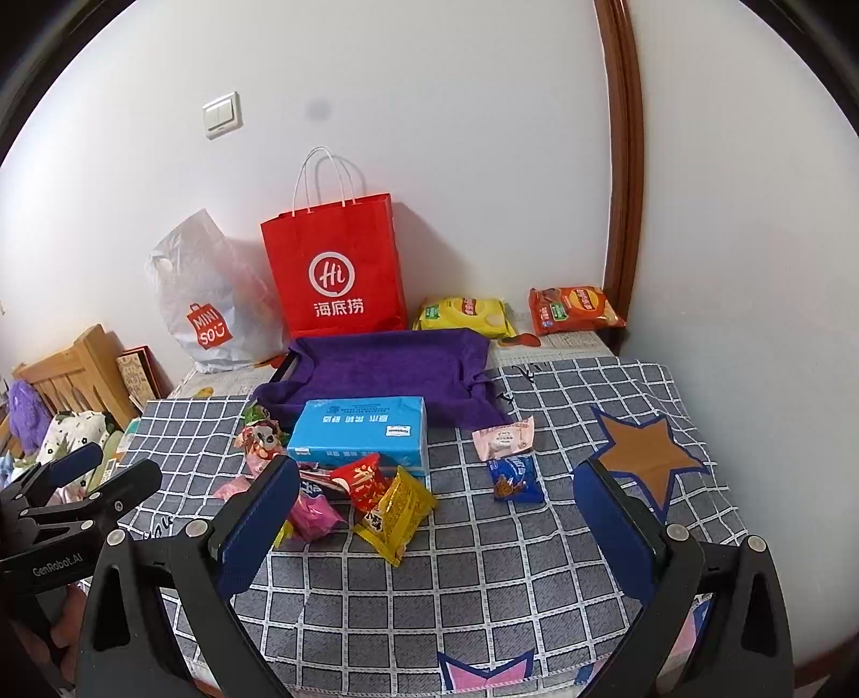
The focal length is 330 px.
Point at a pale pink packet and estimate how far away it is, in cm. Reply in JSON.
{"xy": [496, 442], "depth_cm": 37.5}
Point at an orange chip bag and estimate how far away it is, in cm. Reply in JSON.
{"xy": [570, 308], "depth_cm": 62.7}
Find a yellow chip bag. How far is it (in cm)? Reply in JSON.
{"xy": [389, 526], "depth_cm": 27.6}
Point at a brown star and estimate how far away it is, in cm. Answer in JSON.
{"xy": [645, 451], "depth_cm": 34.8}
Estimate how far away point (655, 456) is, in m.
0.34
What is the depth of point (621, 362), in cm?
51.5
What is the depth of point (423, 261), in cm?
65.1
